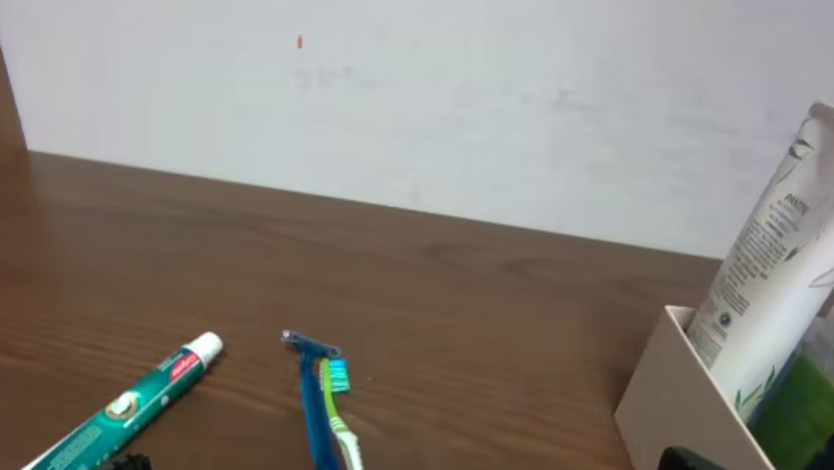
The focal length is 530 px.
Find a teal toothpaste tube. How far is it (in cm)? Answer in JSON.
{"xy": [100, 436], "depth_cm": 28.2}
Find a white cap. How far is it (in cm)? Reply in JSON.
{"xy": [207, 344], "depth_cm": 34.6}
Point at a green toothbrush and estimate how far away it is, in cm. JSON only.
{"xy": [333, 365], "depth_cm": 35.9}
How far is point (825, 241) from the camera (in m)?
0.223
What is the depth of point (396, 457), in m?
0.310
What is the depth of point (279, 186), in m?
0.631
